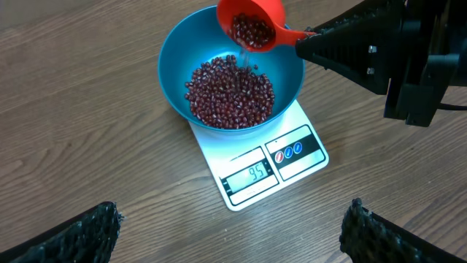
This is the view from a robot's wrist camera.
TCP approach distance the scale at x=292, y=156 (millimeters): 203
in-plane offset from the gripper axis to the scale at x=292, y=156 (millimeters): 79 to the right / 99 down
